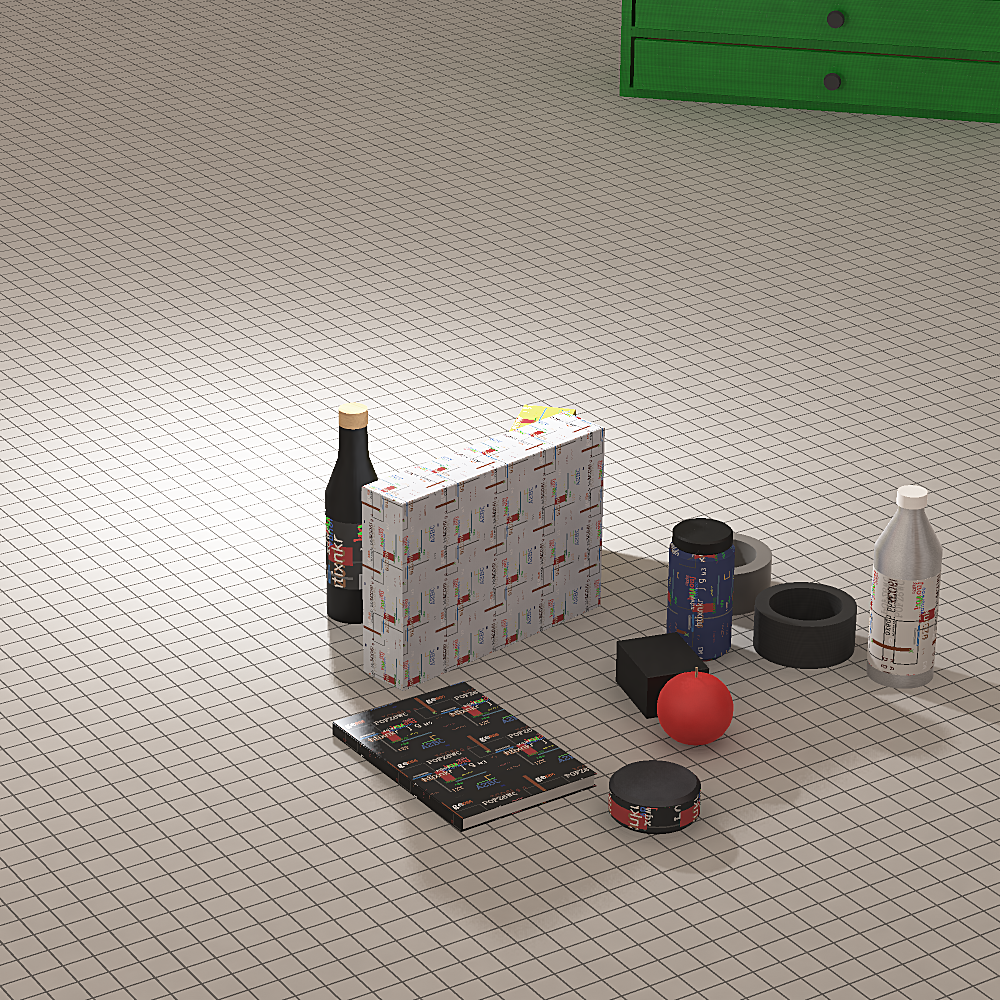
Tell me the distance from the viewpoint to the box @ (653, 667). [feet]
Approx. 10.0 ft.
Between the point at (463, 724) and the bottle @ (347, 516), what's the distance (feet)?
Approx. 1.0 ft.
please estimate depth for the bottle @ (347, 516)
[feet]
Approx. 10.5 ft.
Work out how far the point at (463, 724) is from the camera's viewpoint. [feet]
Approx. 9.9 ft.
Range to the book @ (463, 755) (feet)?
Approx. 9.7 ft.
